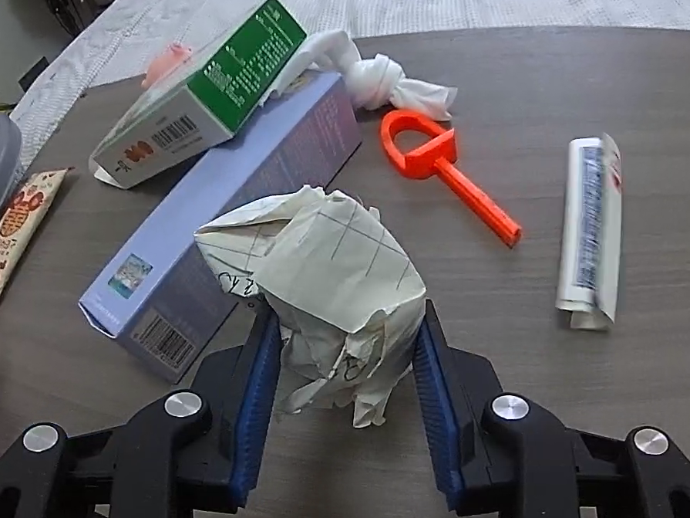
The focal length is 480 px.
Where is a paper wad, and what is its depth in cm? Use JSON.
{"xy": [344, 289], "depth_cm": 10.4}
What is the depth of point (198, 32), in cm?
62.4
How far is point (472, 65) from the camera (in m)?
0.269
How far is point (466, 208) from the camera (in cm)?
20.4
